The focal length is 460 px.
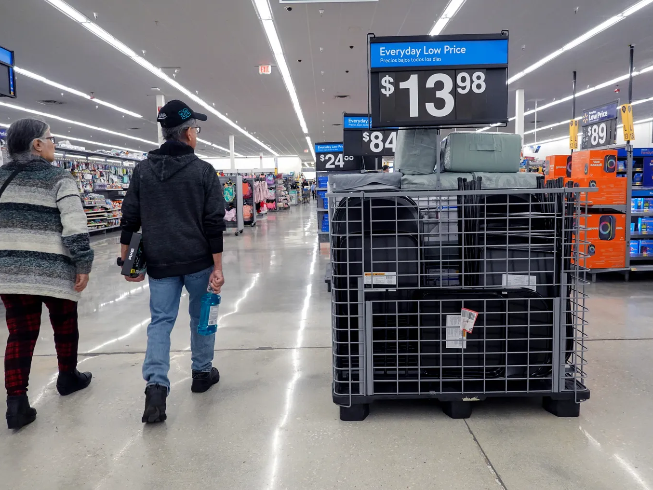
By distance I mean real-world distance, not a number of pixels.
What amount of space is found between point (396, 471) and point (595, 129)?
9.22m

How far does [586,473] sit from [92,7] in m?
9.59

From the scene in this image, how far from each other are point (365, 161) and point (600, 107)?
527 centimetres

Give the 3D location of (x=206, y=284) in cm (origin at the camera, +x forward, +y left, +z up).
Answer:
(238, 62, -20)

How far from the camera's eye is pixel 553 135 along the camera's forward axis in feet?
90.3

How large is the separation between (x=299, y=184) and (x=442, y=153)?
31106 mm

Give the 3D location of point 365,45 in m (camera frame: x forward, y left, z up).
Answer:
(10.05, -0.85, 4.39)

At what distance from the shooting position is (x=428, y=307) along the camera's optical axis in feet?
6.98

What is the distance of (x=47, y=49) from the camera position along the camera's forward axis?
34.0 ft

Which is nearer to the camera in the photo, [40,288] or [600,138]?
[40,288]

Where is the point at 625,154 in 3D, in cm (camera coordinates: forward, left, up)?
(560, -367, 111)

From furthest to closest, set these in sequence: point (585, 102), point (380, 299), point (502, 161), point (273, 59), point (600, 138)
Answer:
1. point (585, 102)
2. point (273, 59)
3. point (600, 138)
4. point (502, 161)
5. point (380, 299)

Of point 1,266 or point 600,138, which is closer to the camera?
point 1,266

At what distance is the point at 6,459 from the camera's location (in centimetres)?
192

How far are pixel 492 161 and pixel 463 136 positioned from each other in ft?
0.79

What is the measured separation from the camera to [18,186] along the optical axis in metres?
2.20

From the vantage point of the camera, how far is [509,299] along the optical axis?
2086 mm

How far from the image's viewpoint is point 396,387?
2.16 meters

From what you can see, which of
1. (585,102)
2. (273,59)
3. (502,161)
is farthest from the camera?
(585,102)

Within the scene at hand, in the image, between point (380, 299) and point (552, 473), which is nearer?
point (552, 473)

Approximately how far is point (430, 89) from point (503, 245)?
3.32 ft

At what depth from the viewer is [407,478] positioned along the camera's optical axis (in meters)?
1.70

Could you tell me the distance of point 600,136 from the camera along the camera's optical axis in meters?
8.69
